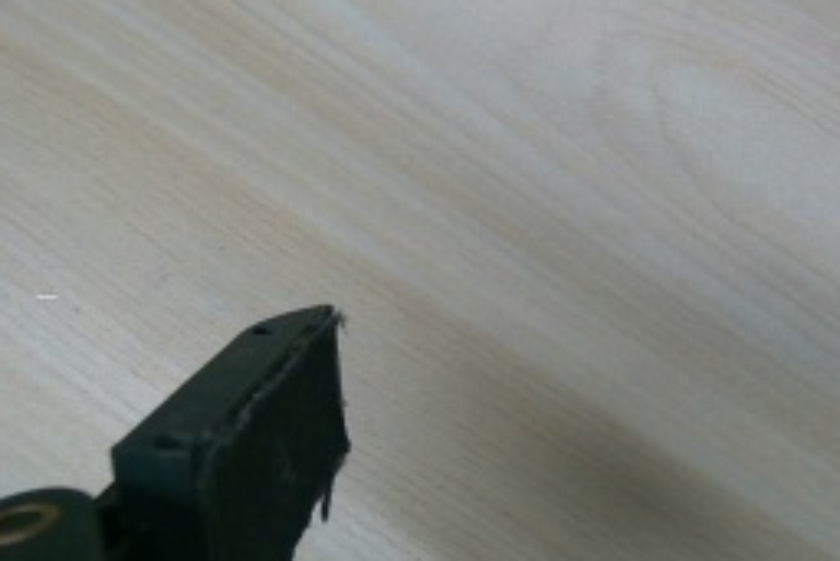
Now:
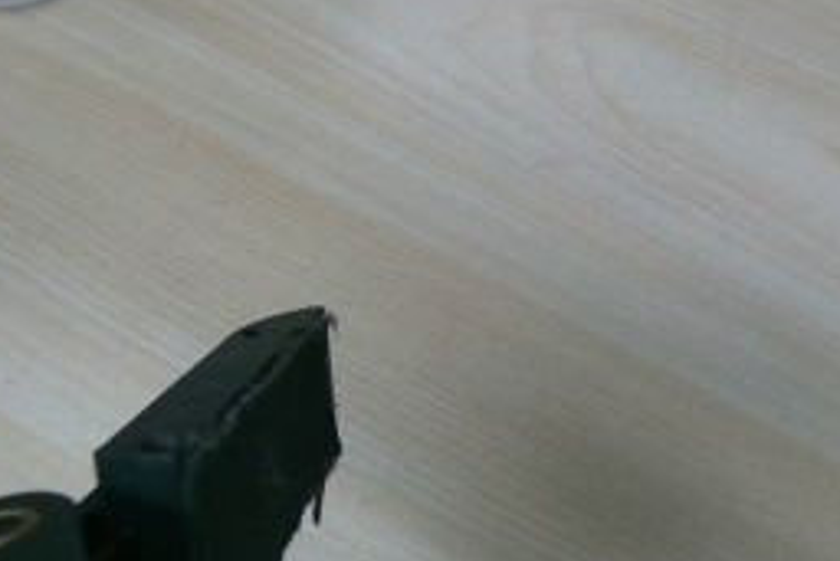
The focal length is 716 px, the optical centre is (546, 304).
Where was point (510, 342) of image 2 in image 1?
[549, 442]
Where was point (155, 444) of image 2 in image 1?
on the gripper
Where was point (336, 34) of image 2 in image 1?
[365, 50]
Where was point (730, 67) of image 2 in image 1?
[827, 126]
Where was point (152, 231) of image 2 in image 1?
[138, 276]
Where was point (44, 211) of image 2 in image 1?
[11, 243]
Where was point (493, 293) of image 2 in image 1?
[533, 382]
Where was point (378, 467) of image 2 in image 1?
out of view
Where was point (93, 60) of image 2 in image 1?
[75, 60]
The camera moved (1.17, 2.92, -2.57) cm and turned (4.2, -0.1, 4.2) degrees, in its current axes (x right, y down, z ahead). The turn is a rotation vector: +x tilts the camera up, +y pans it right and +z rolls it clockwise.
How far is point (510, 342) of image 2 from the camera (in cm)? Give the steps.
Same point in image 1: (549, 442)
Lens distortion: small
Corrected for the turn = (549, 442) rotated by (-4.2, 0.1, -4.2) degrees = (563, 497)
Disparity in y = 497 − 342 = 155 px
Pixels from centre = 497 − 304 = 193 px
Depth = (focal length × move down − pixels from centre × move ahead) ÷ disparity = (716 × 2.92 − 193 × (-2.57)) ÷ 155 = (2090.72 − (-496.01)) ÷ 155 = 2586.73 ÷ 155 = 16.7 cm
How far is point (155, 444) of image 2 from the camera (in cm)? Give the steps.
Same point in image 1: it moves with the camera, so can't triangulate
Depth by eye ≈ 6.3 cm
